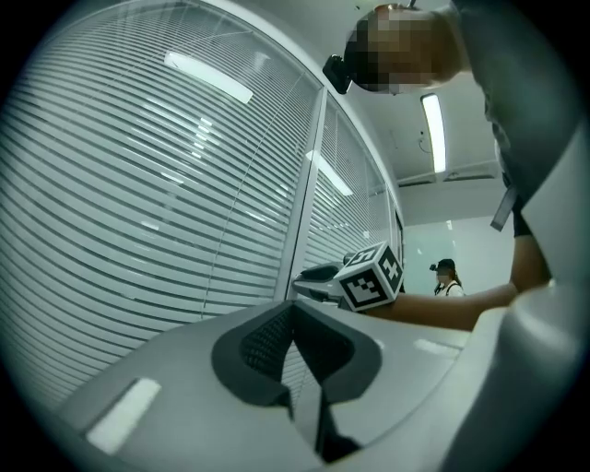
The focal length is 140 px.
Pixel [241, 265] vs pixel [404, 141]: is the first one farther from the camera? Answer yes or no.

no

the depth at pixel [321, 195]? Reply in plain English.

0.461m from the camera.

At what distance from the camera does pixel [236, 266] appear? Reply in plain English.

0.257m, roughly.

Compute the depth of pixel [281, 309] in camera coordinates. Reply in plain English.

Estimated at 0.091m.

What's the z-distance of pixel [325, 225] from the camera? Reply in plain English.

The camera is 0.465m from pixel [325, 225].

What is the distance between the camera and pixel [175, 211]? Reply in plain English.

It's roughly 0.188m from the lens.

